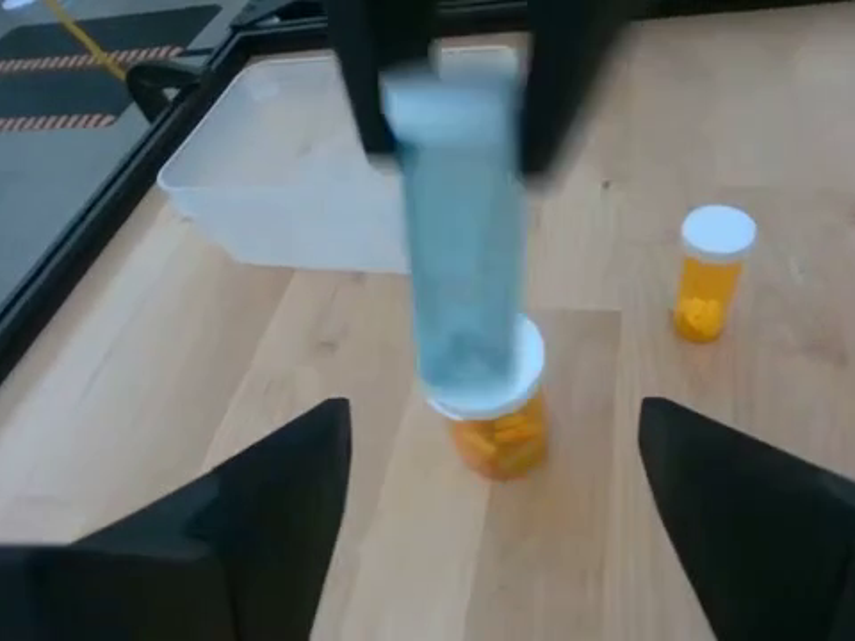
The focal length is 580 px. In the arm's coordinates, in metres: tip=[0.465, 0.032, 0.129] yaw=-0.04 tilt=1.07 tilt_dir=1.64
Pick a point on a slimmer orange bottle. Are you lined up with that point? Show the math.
Slimmer orange bottle: pixel (720, 230)
Going straight down, the gripper lands at: (544, 612)
Error right in the picture ≈ 0.083 m
Error up in the picture ≈ 0.113 m
Picture right, in the arm's axes = (cos(yaw), sin(yaw)) = (cos(-0.04), sin(-0.04)) = (0.999, -0.040)
Picture up, in the arm's axes = (-sin(yaw), cos(yaw)) = (0.040, 0.999)
Move = error right × picture right + error up × picture up = 0.083 × (0.999, -0.040) + 0.113 × (0.040, 0.999) = (0.087, 0.110) m
New position = tip + move = (0.465, 0.032) + (0.087, 0.110) = (0.552, 0.142) m
Distance to move = √(0.087² + 0.110²) = 0.140 m
Lined up (within 0.02 m)? 0.140 ≥ 0.02, so no
